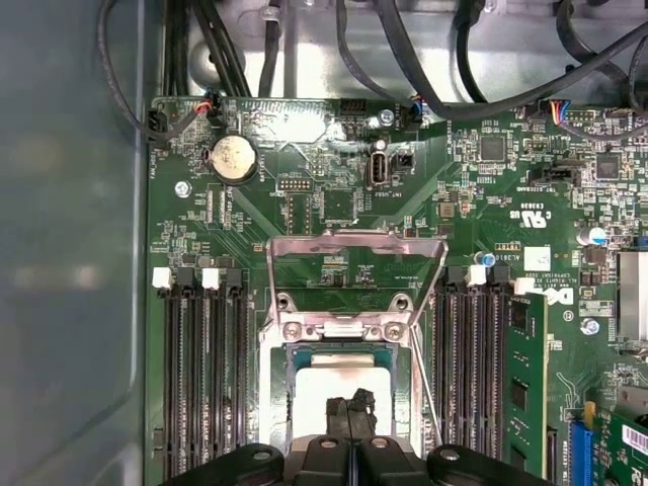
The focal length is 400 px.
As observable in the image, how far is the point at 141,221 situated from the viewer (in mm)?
183

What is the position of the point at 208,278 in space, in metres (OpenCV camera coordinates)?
(-0.049, 0.013, 0.170)

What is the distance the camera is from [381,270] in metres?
0.192

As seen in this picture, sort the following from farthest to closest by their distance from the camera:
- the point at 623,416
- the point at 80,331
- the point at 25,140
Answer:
the point at 623,416 > the point at 80,331 > the point at 25,140

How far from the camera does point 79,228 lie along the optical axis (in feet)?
0.452

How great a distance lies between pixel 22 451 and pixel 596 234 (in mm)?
235

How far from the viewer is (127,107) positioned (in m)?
0.156

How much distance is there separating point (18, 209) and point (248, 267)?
96 millimetres

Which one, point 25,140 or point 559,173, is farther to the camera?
point 559,173

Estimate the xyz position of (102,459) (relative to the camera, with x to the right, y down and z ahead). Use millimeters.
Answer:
(-85, 82, 154)

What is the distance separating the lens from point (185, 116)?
171 mm

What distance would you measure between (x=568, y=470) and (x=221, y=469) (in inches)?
7.26

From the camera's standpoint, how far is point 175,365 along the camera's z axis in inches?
7.22

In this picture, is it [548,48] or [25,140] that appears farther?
[548,48]

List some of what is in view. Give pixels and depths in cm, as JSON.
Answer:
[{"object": "cpu", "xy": [318, 394], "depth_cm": 18.1}]

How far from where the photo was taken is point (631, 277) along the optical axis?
0.621 ft

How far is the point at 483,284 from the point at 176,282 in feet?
0.454

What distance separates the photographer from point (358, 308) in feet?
0.626
